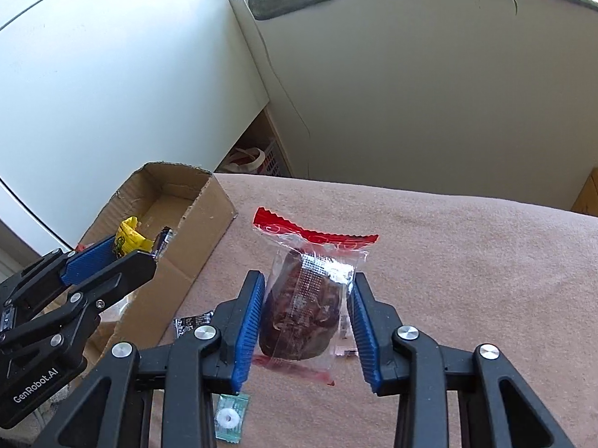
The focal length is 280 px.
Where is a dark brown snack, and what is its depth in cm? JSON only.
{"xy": [301, 308], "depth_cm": 10.3}
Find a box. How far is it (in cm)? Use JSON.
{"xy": [163, 203], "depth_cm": 37.2}
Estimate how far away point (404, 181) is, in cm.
76.8
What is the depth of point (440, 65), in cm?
48.4
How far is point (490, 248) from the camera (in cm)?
20.7
